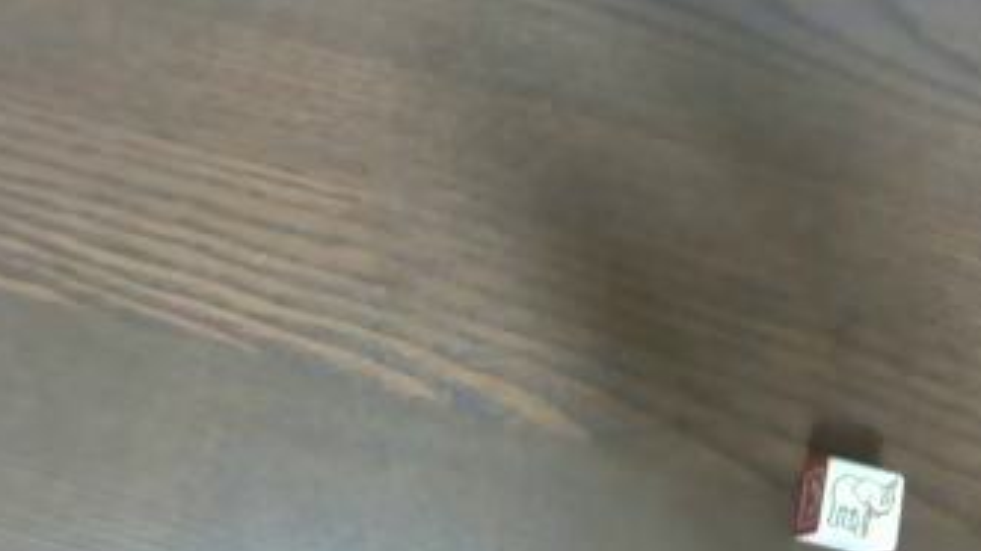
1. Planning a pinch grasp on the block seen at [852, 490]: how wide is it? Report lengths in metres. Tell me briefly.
To grasp the block seen at [852, 490], the gripper must open about 0.037 metres.
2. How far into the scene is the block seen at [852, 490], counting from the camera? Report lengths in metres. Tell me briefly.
Relative to the camera, the block seen at [852, 490] sits at a depth of 0.363 metres.
